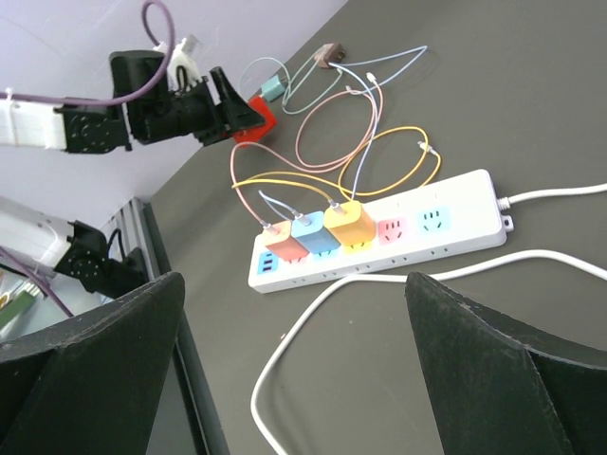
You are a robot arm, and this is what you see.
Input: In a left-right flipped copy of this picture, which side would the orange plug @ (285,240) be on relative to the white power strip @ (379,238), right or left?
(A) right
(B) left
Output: (A)
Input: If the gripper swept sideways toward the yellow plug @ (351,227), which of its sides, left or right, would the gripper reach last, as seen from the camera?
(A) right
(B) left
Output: (A)
